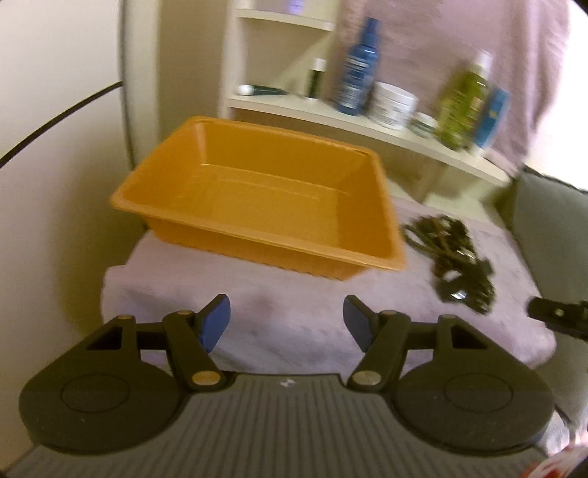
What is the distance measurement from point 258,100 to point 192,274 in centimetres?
24.5

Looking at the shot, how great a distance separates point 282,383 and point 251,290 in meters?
0.20

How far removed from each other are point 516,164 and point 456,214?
0.19 m

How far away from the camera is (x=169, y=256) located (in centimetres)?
26.7

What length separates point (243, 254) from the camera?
272 mm

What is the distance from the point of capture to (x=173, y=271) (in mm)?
255

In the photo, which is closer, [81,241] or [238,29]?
[238,29]

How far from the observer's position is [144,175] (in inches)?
10.11

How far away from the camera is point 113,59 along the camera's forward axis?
0.31m

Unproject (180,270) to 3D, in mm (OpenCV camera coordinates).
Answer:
(-108, 34, 257)

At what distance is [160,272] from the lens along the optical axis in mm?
250

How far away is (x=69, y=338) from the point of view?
36.1 centimetres

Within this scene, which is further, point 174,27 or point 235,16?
point 174,27

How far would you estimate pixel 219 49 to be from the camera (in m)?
0.36

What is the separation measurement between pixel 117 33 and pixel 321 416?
518 mm

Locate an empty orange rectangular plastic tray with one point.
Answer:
[257,191]

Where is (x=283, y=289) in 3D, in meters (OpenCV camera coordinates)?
(-0.006, 0.053, 0.264)

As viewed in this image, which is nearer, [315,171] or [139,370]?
[139,370]
